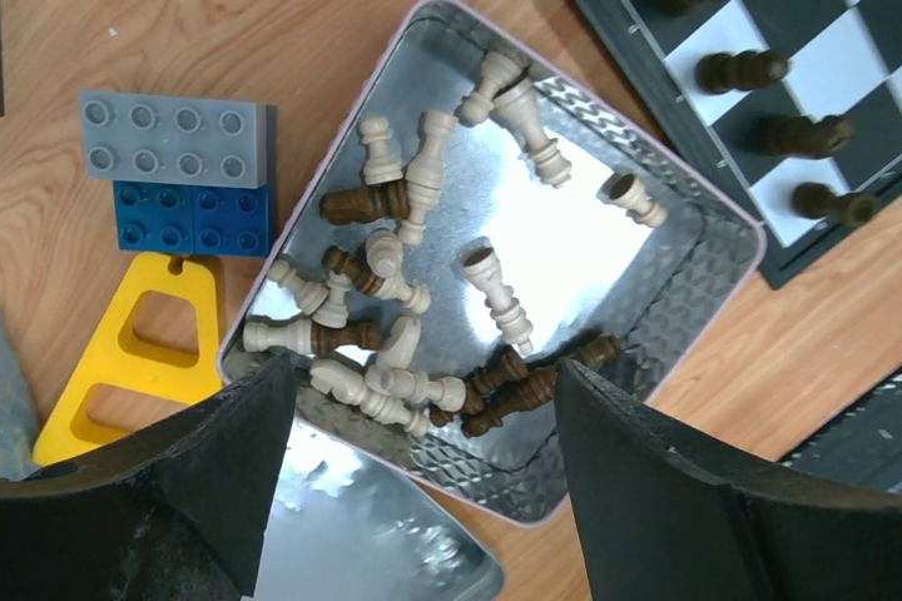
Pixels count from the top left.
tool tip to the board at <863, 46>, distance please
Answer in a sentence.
The board at <863, 46> is 0.235 metres away.
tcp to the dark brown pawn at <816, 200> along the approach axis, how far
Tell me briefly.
Estimated 0.104 metres.
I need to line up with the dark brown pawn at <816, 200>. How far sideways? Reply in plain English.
0.170 metres to the right to line up with the dark brown pawn at <816, 200>.
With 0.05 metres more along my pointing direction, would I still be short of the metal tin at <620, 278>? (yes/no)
Yes
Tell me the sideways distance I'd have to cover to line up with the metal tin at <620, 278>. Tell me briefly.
Estimate: 0.096 metres to the right.
